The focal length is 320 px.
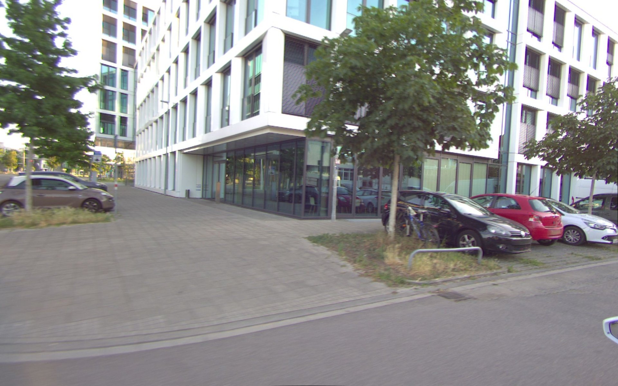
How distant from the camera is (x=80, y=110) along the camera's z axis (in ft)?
33.6

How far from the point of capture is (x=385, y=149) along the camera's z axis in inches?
288

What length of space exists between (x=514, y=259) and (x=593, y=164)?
21.2 ft

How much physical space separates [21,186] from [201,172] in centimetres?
1273

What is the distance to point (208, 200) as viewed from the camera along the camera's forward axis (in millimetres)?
19454

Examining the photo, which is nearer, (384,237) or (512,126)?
(384,237)

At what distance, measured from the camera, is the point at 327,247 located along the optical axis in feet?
23.9

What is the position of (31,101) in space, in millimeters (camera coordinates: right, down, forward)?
(-8289, -2658, 9375)

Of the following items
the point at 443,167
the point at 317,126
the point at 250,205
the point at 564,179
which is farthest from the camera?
the point at 443,167

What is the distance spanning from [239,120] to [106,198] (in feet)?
20.3

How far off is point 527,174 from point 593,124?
35.3 ft

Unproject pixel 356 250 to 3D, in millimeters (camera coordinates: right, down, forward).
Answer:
(982, 1150, 6836)

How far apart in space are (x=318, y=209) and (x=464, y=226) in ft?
22.1

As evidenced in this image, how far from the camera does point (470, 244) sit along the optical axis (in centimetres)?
766

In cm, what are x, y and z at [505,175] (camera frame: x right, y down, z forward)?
(1195, -118, 1947)

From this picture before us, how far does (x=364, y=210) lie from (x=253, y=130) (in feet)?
25.3

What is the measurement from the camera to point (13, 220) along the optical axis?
9060 millimetres

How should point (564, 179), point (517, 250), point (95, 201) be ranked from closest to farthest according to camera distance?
1. point (517, 250)
2. point (95, 201)
3. point (564, 179)

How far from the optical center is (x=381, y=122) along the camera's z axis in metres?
6.30

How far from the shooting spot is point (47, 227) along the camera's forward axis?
852 cm

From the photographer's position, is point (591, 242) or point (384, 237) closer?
point (384, 237)

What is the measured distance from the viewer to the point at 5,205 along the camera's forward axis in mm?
10994

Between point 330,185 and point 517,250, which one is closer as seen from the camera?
point 517,250
